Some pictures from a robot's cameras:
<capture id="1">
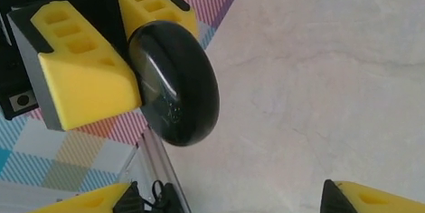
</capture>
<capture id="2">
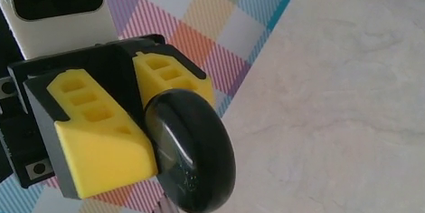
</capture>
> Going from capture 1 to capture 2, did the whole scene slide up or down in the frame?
down
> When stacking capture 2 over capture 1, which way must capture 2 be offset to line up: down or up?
up
